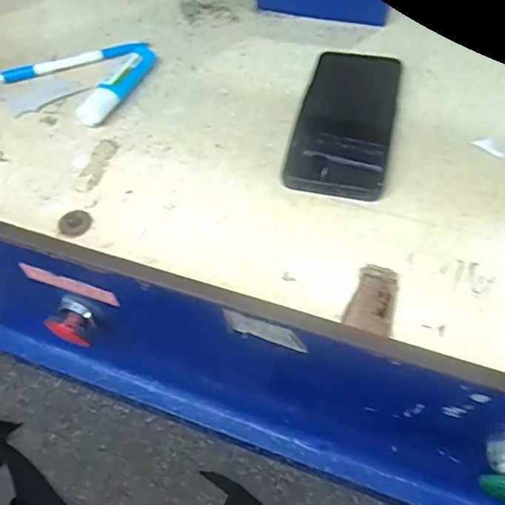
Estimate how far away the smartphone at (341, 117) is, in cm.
42.9
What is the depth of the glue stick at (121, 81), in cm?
46.8
